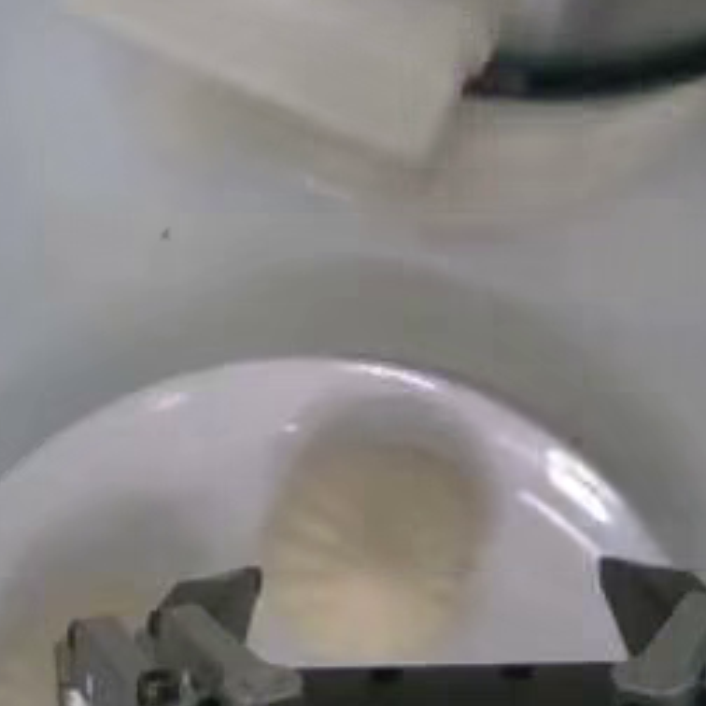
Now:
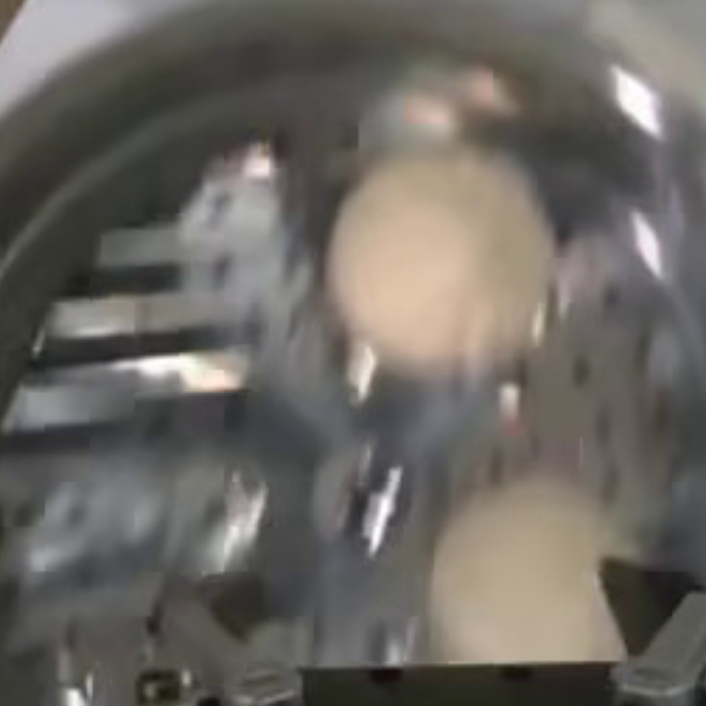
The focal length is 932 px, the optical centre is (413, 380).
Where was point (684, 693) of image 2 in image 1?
on the gripper
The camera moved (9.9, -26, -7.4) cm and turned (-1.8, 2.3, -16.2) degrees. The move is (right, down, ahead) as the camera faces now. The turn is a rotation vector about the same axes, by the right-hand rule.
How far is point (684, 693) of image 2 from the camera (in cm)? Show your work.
Same point in image 1: it moves with the camera, so can't triangulate
Depth: about 14.7 cm
